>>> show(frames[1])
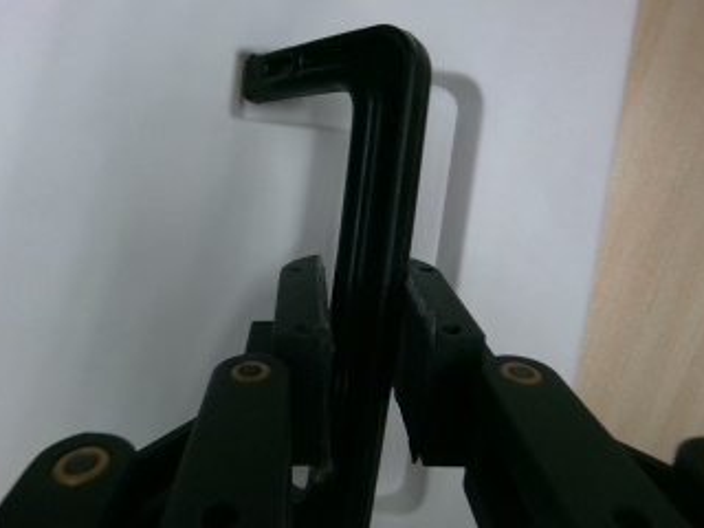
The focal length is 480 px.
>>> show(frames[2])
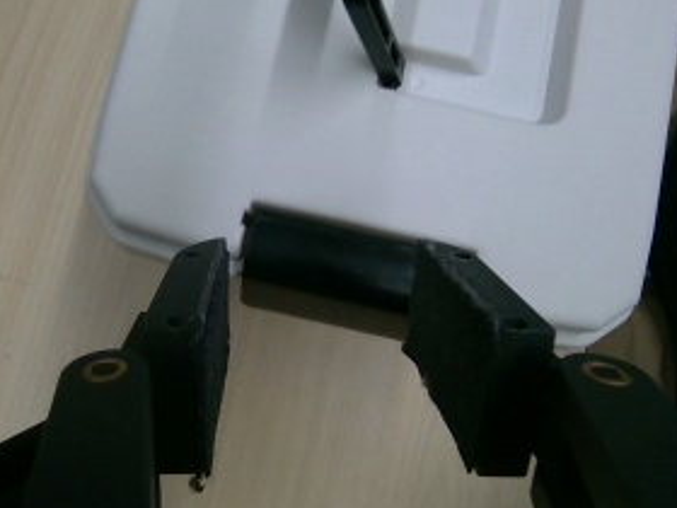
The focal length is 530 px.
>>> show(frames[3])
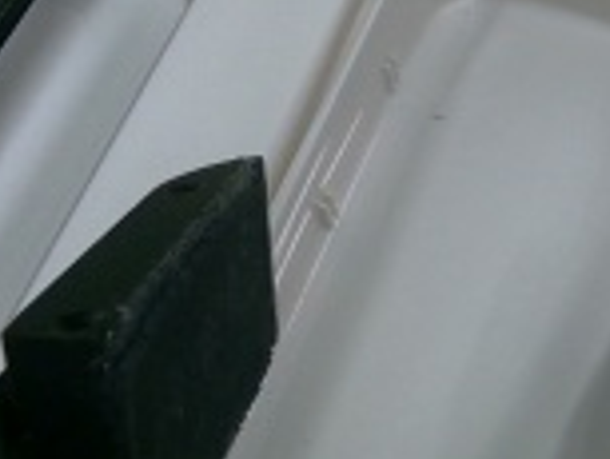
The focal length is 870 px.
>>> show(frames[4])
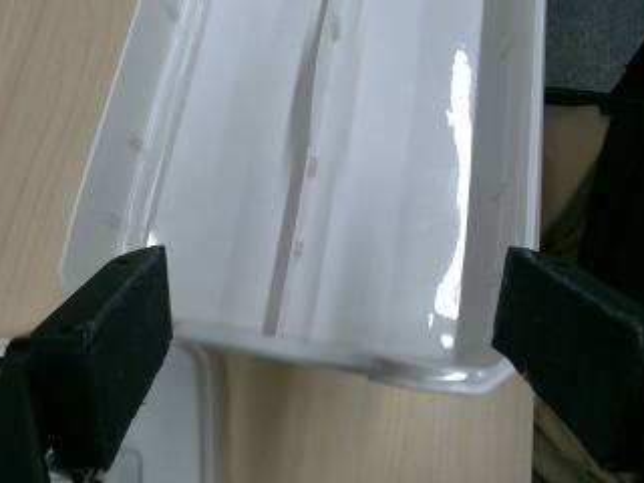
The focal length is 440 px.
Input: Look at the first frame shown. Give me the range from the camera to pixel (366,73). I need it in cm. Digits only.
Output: 8.1
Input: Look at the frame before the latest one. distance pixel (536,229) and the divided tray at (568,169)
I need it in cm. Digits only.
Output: 1.8
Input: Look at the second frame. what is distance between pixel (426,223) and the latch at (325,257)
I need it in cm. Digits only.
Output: 3.4
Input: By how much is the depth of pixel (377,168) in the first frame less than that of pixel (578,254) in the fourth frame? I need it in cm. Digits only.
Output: 31.2
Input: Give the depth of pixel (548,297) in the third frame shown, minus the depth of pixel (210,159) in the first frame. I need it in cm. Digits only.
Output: 8.0
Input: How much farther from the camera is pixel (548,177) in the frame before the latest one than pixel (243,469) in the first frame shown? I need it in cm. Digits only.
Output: 15.3
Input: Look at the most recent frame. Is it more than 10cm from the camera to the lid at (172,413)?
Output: Yes.
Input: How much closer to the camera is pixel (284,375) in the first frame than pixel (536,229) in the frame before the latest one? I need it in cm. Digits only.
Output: 13.2
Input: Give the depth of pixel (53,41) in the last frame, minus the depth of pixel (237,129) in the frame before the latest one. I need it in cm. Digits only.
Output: 14.9
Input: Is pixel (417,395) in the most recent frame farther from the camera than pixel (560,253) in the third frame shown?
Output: Yes.
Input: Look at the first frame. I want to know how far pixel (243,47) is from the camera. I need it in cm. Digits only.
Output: 11.3
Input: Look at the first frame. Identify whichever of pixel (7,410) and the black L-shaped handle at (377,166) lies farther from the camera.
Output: pixel (7,410)
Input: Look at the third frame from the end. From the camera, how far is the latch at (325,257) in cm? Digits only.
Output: 15.6
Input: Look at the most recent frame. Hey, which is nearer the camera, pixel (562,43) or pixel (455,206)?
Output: pixel (455,206)
